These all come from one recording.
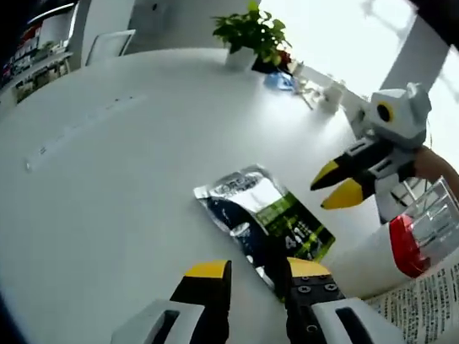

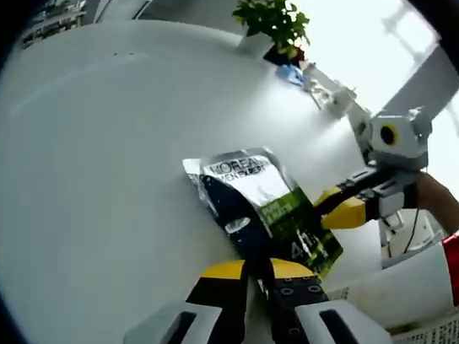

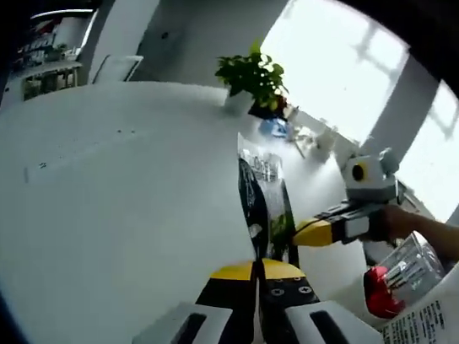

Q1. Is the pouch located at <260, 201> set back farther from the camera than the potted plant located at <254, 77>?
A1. No.

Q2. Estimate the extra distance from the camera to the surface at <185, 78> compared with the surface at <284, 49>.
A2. 46.0 centimetres.

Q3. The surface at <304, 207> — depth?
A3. 36.5 centimetres.

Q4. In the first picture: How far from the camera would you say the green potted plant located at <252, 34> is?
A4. 61.0 centimetres.

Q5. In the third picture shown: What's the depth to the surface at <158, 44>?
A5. 209.2 centimetres.

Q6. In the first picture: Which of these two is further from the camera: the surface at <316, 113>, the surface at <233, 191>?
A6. The surface at <316, 113>.

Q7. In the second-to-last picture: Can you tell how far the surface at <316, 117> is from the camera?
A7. 46.7 centimetres.

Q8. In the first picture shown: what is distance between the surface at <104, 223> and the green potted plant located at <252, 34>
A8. 83.3 centimetres.

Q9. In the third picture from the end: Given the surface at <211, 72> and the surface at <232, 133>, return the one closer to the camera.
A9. The surface at <232, 133>.

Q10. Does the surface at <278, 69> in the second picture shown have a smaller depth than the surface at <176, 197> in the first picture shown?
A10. No.

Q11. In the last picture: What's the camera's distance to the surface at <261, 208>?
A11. 14.9 centimetres.

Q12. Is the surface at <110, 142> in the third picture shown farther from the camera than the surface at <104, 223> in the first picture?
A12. Yes.

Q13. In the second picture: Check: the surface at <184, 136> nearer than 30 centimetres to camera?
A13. Yes.

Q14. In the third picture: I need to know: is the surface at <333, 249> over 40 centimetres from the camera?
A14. No.

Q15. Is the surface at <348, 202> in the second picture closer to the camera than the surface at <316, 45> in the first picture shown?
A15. Yes.

